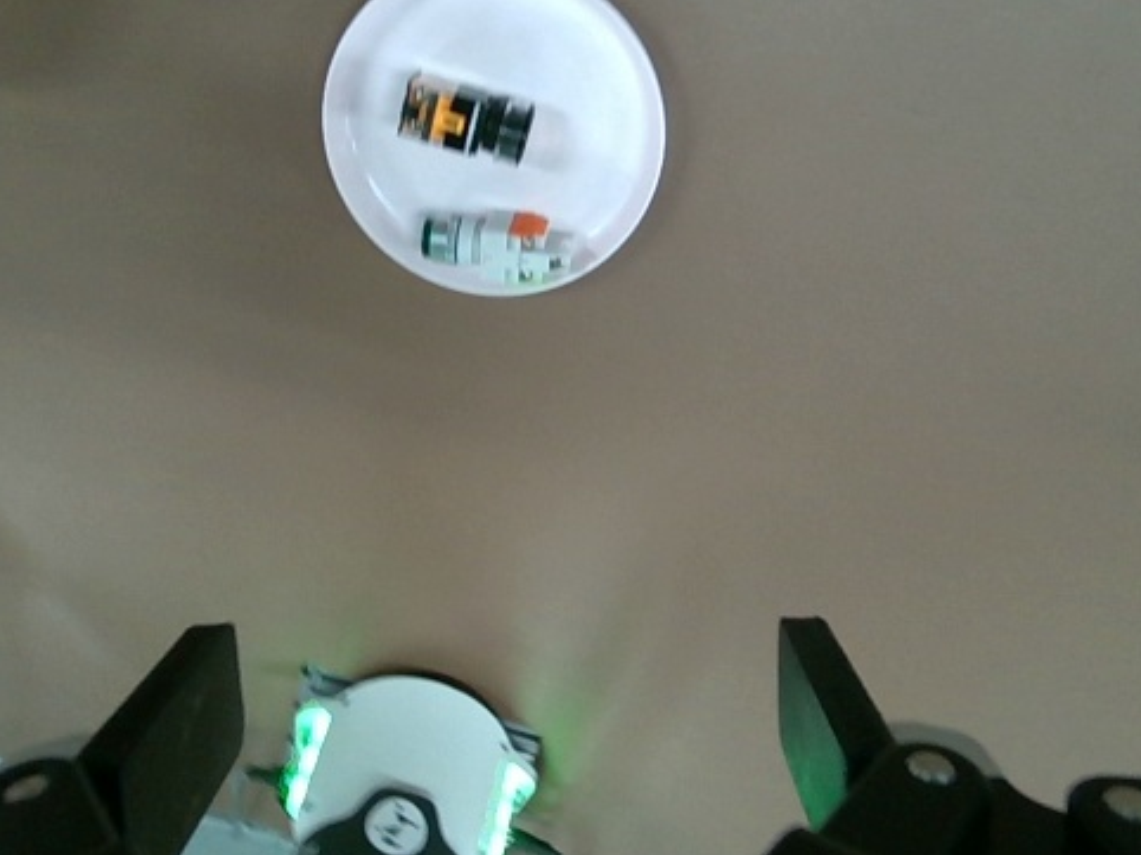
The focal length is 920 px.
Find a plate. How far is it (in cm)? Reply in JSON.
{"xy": [512, 27], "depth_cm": 47.5}
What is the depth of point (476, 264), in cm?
51.3
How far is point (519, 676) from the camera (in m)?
0.674
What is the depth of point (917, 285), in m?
0.522
